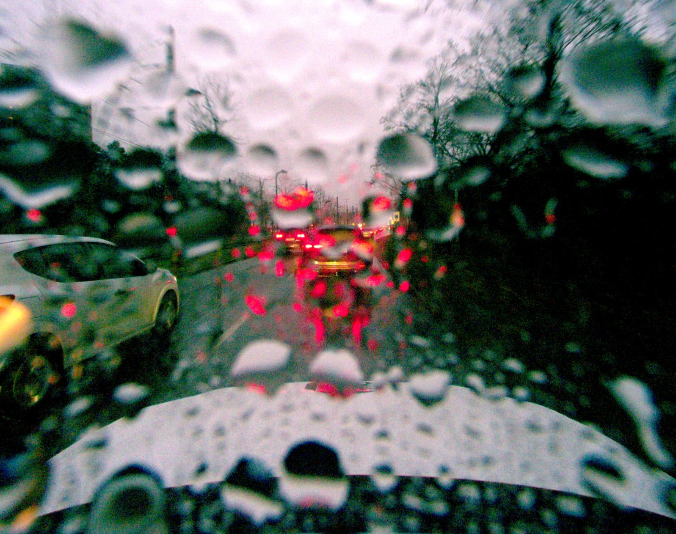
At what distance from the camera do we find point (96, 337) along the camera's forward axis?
4352 millimetres

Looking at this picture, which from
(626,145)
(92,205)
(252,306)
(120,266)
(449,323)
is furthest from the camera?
(92,205)

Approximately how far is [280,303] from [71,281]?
619cm

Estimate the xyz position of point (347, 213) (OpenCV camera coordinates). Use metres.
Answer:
(0.24, -1.31, 10.05)

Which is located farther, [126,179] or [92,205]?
[126,179]

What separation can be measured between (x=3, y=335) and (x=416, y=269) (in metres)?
10.8

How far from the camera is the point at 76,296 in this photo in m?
3.99

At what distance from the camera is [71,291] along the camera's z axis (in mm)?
3944

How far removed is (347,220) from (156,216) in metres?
67.9

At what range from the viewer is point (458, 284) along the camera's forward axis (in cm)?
882

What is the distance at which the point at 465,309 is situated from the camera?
6.64 meters

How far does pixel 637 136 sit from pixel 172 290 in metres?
10.1

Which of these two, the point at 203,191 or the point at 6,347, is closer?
the point at 6,347

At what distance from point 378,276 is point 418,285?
1003mm

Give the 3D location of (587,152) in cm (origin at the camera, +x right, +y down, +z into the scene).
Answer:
(906, -412, 1463)

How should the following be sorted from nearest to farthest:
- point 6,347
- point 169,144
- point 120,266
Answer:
point 6,347
point 120,266
point 169,144

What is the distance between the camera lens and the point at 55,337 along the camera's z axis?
145 inches

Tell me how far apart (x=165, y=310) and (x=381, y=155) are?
2452 cm

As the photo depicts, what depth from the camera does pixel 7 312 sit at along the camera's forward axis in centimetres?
319

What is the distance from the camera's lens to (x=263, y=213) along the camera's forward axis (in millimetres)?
29883

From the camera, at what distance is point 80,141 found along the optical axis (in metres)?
9.53

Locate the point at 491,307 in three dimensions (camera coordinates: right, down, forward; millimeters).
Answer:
(2371, 599, 6464)

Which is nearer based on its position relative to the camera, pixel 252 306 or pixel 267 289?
pixel 252 306
